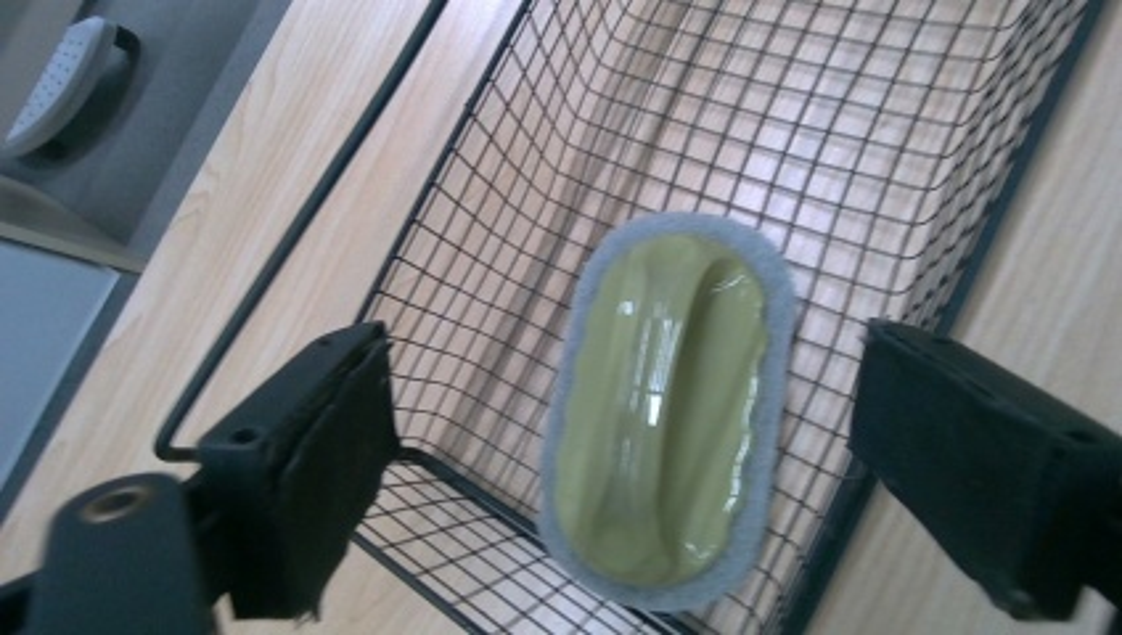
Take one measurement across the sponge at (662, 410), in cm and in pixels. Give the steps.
True size ≈ 7.5 cm
Edge pixels: (553, 395), (776, 426)
Apparent size = √((776 - 553)² + (426 - 395)²) = 225 px
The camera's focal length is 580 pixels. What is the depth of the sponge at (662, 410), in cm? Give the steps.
Distance = focal length · true size / apparent size = 580 · 7.5 / 225 = 19.3 cm
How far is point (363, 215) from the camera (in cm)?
29.2
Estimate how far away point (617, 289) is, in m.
0.197
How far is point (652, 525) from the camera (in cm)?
17.4
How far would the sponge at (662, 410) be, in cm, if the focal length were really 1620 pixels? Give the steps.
Distance = focal length · true size / apparent size = 1620 · 7.5 / 225 = 54.0 cm
